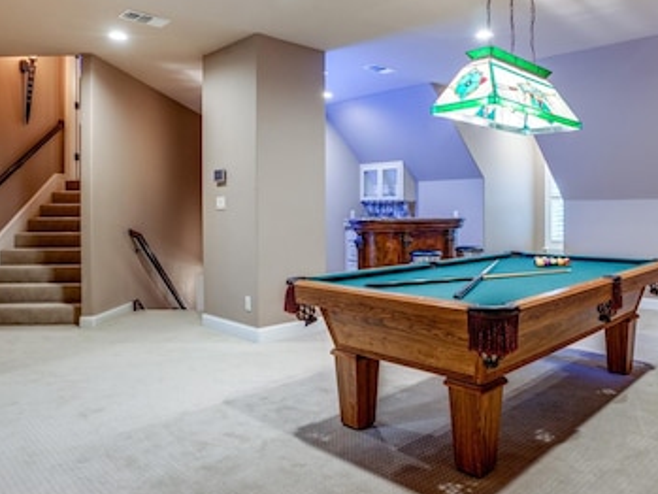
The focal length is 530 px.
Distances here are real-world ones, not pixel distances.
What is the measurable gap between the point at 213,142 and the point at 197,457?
3385mm

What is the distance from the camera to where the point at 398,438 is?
2744 mm

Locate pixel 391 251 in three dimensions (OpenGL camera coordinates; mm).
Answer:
(908, -51, -7389)

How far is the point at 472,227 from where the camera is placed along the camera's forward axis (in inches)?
302

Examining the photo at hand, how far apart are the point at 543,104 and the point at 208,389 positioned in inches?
112

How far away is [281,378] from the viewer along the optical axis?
3.83m

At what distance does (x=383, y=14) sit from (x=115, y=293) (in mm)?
4182

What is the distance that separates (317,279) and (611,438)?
1.74m

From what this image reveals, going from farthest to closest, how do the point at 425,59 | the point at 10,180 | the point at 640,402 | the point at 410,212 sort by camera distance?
the point at 410,212 > the point at 10,180 > the point at 425,59 > the point at 640,402

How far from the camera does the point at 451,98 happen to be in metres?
3.05

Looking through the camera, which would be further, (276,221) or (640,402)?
(276,221)

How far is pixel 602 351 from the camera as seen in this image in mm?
4154

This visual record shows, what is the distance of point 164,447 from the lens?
9.20 ft

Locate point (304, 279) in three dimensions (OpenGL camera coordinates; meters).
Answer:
(-0.11, -0.17, -2.94)

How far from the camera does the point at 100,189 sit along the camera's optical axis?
19.5 ft

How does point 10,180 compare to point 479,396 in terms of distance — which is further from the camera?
point 10,180

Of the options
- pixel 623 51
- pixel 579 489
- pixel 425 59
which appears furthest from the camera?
pixel 425 59

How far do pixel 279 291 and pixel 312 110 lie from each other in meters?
1.75

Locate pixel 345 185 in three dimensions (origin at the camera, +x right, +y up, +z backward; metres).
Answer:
(0.32, 1.02, -8.69)

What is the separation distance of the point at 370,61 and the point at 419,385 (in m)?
3.63

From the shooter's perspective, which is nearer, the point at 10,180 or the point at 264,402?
the point at 264,402

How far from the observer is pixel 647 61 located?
4541mm

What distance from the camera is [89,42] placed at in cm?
522
